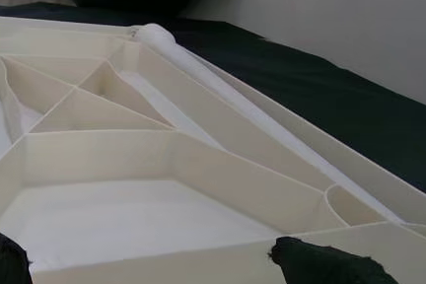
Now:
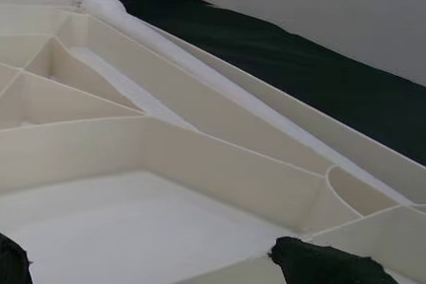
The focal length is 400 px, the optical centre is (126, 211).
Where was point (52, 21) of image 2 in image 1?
[109, 47]
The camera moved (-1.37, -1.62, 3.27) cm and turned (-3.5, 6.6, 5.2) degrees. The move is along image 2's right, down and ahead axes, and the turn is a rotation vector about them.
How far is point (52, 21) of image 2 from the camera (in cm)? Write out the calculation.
Match in image 1: (109, 47)
Lens distortion: small
Corrected for the turn = (109, 47) rotated by (3.5, -6.6, -5.2) degrees = (45, 20)
Parallax in x = 45 − 52 = -7 px, too small to triangulate
Depth ≈ 40.8 cm
